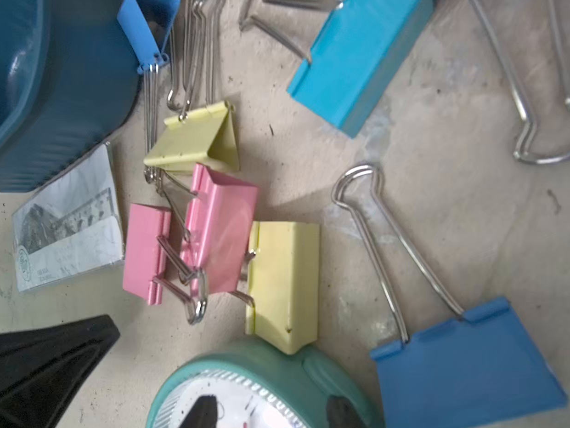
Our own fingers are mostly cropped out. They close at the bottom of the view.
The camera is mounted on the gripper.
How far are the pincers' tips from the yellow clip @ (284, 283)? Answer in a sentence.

The fingertips are 50 millimetres from the yellow clip @ (284, 283).

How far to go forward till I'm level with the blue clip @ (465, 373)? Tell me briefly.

About 10 millimetres.

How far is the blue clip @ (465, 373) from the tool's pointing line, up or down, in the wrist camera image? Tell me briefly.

Target offset 7 millimetres up.

